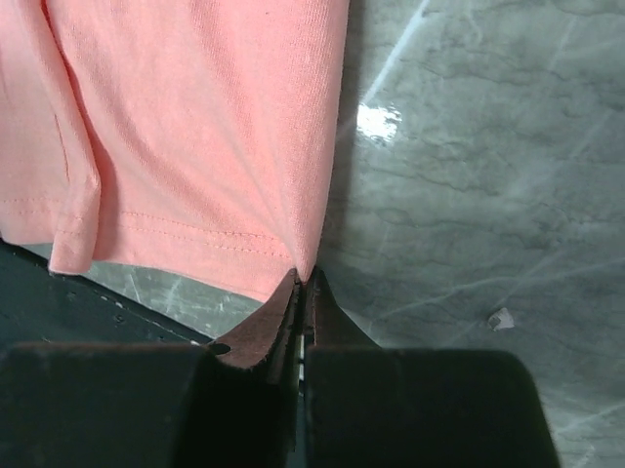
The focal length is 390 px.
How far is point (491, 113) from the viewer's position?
10.2 cm

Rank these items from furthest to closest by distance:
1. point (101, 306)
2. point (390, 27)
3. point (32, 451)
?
1. point (101, 306)
2. point (390, 27)
3. point (32, 451)

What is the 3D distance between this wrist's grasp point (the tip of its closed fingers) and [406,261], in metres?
0.040

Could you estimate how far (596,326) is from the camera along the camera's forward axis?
4.56 inches

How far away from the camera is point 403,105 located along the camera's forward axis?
0.361 feet

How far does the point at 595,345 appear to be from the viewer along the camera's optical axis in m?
0.119

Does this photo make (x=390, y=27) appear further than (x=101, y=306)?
No

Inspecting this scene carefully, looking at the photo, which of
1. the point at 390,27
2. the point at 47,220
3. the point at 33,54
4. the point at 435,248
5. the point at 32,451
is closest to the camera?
the point at 32,451

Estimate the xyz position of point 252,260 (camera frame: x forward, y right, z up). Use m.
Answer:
(0.152, -0.027, -0.011)

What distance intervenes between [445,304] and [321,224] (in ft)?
0.168

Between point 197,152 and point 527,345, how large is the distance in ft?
0.437

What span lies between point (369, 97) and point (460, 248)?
5.5cm

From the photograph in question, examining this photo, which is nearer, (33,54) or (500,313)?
(500,313)

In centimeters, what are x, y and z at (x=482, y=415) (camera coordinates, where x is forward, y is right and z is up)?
(3.0, 1.3, -1.5)

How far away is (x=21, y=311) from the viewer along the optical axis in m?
0.258

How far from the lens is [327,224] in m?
0.138

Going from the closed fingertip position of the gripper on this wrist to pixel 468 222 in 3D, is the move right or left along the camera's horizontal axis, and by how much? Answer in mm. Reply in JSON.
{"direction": "right", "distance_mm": 51}

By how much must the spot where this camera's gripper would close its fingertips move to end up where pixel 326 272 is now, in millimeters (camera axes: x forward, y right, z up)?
(-2, 8, 3)

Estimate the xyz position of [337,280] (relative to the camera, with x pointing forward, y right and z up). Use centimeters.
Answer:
(14.7, 0.6, -1.8)

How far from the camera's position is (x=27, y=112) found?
0.168 metres

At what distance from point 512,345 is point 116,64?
0.563ft

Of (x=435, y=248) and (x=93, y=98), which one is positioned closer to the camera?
(x=435, y=248)

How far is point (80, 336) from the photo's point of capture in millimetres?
242

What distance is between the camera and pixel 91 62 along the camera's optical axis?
0.463 ft

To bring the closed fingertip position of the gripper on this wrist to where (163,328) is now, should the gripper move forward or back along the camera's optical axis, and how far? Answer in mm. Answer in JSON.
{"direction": "forward", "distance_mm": 57}

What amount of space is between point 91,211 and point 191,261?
5.1 centimetres

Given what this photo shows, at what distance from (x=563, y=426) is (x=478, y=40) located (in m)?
0.134
